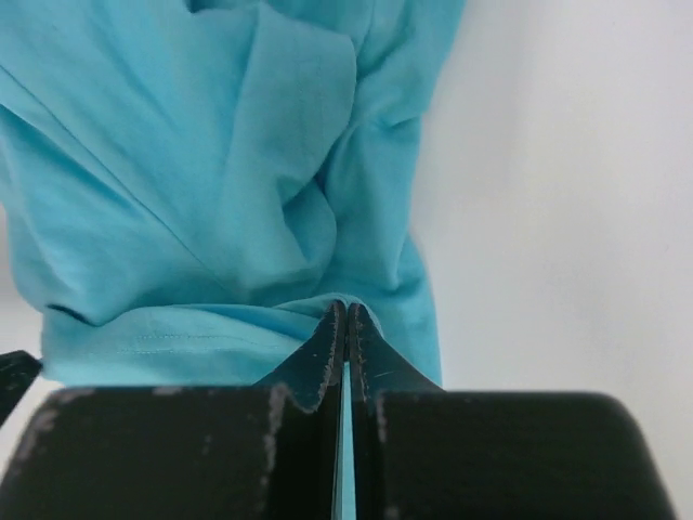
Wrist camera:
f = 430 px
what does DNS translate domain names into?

IP addresses

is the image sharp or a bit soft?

a bit soft

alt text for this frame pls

A dark gripper over crumpled turquoise fabric on a plain white surface.

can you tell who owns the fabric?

No, the photo doesn't show who owns it.

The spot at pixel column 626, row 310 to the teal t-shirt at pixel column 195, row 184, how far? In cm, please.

19.9 centimeters.

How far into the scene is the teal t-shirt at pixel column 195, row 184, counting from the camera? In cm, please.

18.1 centimeters.

